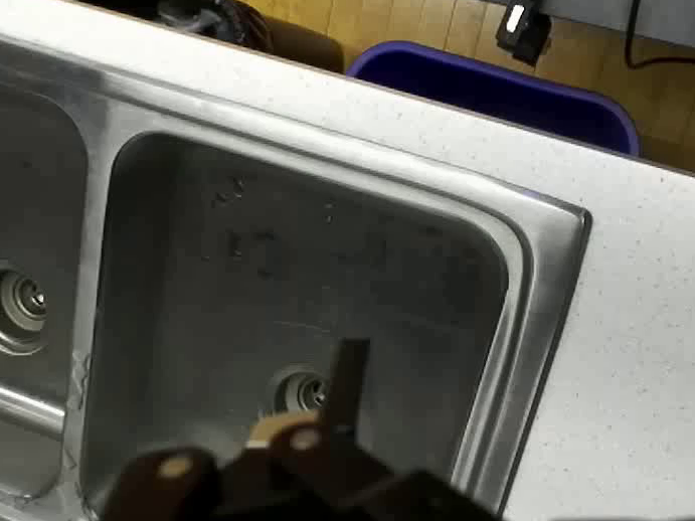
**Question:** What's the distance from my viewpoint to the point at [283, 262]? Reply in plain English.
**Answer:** Along the camera's viewing axis, the point at [283, 262] is 77.6 cm out.

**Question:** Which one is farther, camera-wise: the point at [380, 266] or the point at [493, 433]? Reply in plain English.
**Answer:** Between the point at [380, 266] and the point at [493, 433], the more distant from the lens is the point at [380, 266].

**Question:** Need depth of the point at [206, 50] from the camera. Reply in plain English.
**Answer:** The camera depth at the point at [206, 50] is 60.7 cm.

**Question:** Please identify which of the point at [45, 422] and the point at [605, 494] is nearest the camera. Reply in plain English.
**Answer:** Of the point at [45, 422] and the point at [605, 494], the shallower in depth is the point at [605, 494].

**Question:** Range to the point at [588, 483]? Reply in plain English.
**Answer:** Looking through the camera, the point at [588, 483] is about 58.1 cm away.

